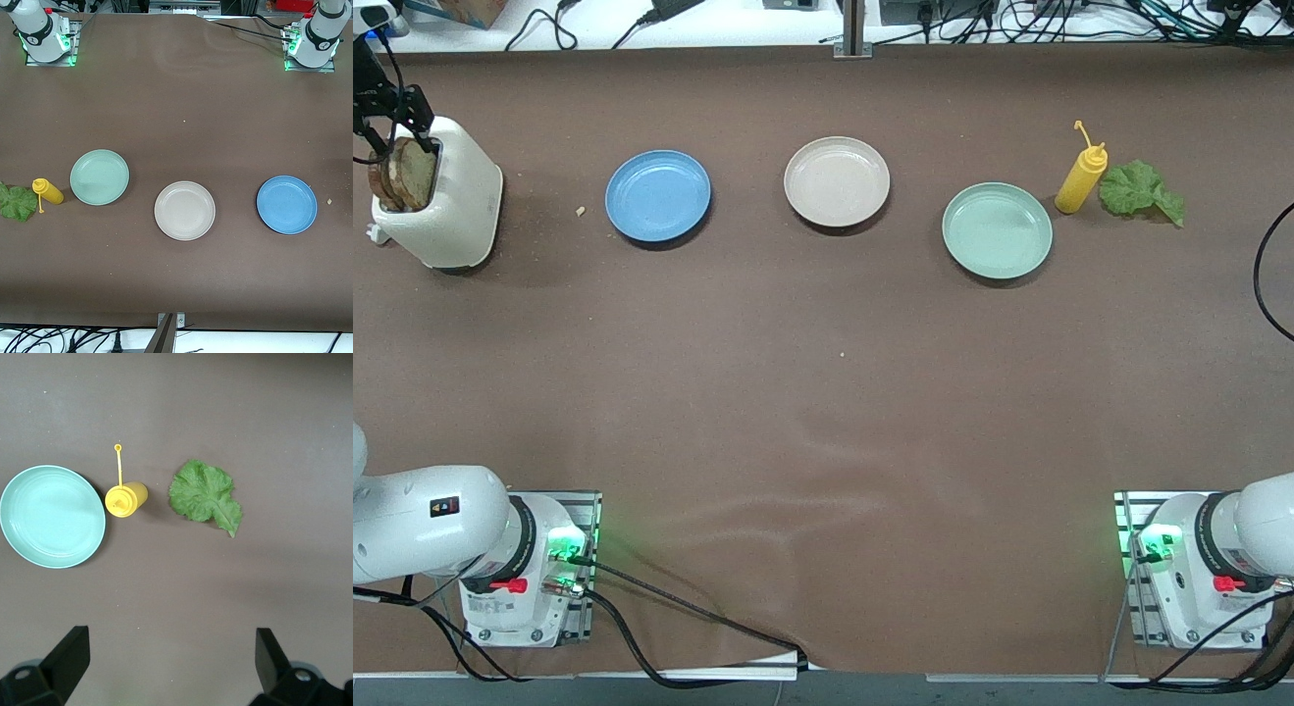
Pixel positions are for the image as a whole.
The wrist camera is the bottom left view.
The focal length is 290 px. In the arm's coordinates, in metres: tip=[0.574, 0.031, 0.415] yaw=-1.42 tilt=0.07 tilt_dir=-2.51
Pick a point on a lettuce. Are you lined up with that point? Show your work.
Lettuce: pixel (205, 494)
Spot straight below the gripper: (179, 525)
Error right in the picture ≈ 0.050 m
Error up in the picture ≈ 0.061 m
Picture right, in the arm's axes = (cos(yaw), sin(yaw)) = (cos(-1.42), sin(-1.42)) = (0.150, -0.989)
Picture up, in the arm's axes = (-sin(yaw), cos(yaw)) = (0.989, 0.150)
Move = error right × picture right + error up × picture up = 0.050 × (0.150, -0.989) + 0.061 × (0.989, 0.150) = (0.068, -0.040) m
Goal = tip + move = (0.574, 0.031) + (0.068, -0.040) = (0.642, -0.009) m
Distance to move = √(0.068² + (-0.040)²) = 0.079 m
Lined up (within 0.02 m)? 0.079 ≥ 0.02, so no
